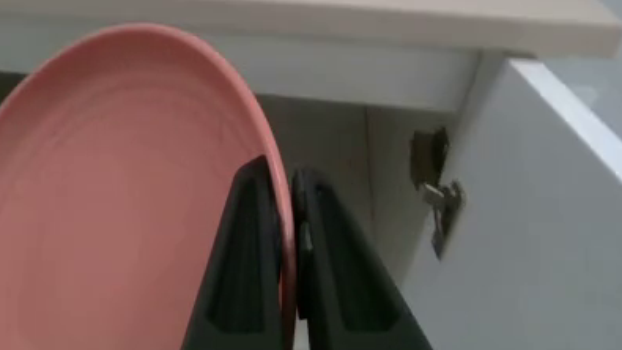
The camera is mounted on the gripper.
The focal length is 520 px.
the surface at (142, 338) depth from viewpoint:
15cm.
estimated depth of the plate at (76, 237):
17cm.
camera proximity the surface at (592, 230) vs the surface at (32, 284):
The surface at (32, 284).
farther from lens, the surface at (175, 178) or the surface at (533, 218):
The surface at (533, 218).
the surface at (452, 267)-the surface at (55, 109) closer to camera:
The surface at (55, 109).
